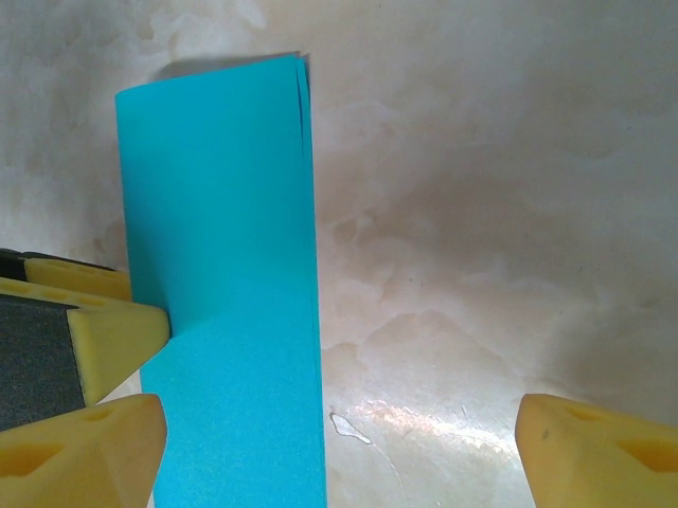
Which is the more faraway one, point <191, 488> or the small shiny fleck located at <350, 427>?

It's point <191, 488>.

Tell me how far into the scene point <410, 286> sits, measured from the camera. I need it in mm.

The depth is 123 mm.

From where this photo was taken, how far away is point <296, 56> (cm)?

About 13.8 cm from the camera.

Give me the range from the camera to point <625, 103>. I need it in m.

About 0.088 m from the camera.

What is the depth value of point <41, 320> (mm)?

That's 132 mm.

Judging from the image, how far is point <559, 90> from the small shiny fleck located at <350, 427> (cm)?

It comes to 11.8 cm.

